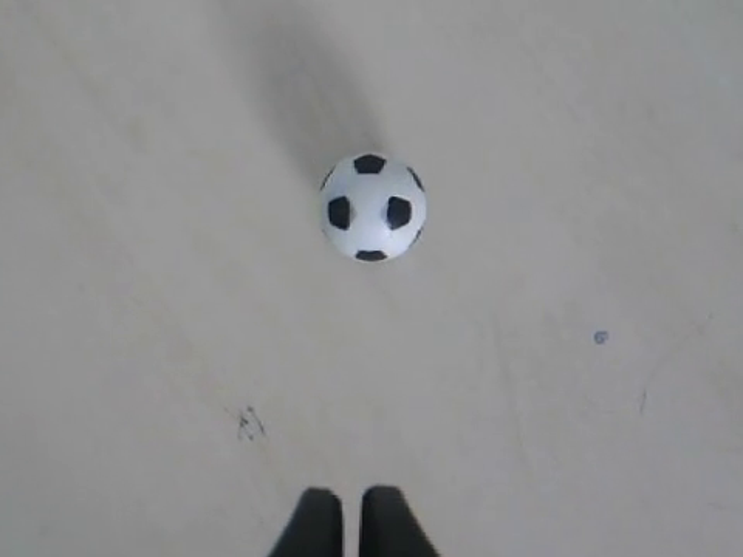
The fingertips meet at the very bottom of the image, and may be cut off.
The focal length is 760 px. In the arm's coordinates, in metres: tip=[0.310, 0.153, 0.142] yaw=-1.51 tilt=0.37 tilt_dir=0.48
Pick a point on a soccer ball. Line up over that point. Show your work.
Soccer ball: at (375, 205)
Where the gripper would land: (412, 423)
Offset right in the image: about -0.011 m
Offset up in the image: about 0.070 m
Image right, in the arm's axes = (cos(yaw), sin(yaw)) = (cos(-1.51), sin(-1.51)) = (0.061, -0.998)
Image up, in the arm's axes = (-sin(yaw), cos(yaw)) = (0.998, 0.061)
Move = offset right * image right + offset up * image up = -0.011 * (0.061, -0.998) + 0.070 * (0.998, 0.061) = (0.069, 0.015) m
New position = tip + move = (0.310, 0.153) + (0.069, 0.015) = (0.379, 0.168) m
Length of the move = sqrt(0.069^2 + 0.015^2) = 0.071 m
Already lined up (within 0.02 m)? 0.071 >= 0.02, so no
